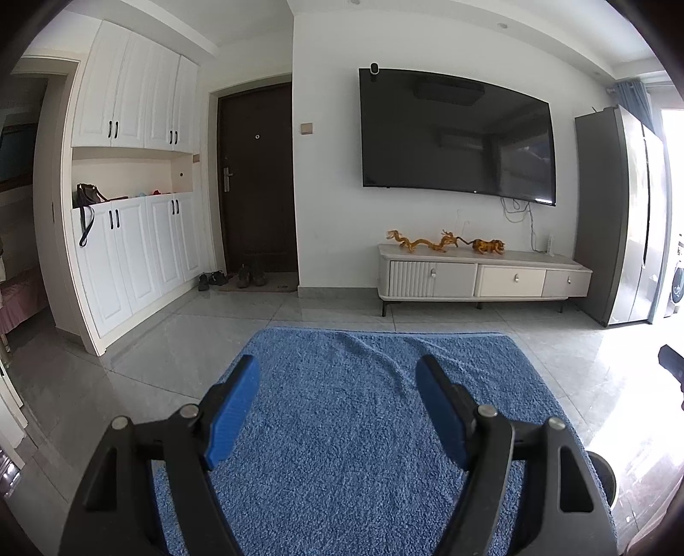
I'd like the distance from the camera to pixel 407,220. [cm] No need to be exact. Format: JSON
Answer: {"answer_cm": 170}
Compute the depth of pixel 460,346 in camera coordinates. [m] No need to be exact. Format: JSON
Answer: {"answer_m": 0.50}
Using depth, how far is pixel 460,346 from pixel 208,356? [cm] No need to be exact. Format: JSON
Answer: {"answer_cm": 129}
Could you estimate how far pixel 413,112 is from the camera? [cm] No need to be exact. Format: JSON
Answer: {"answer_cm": 142}
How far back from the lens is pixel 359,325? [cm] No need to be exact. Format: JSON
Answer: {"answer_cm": 160}
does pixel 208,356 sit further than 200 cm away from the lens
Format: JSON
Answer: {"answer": false}
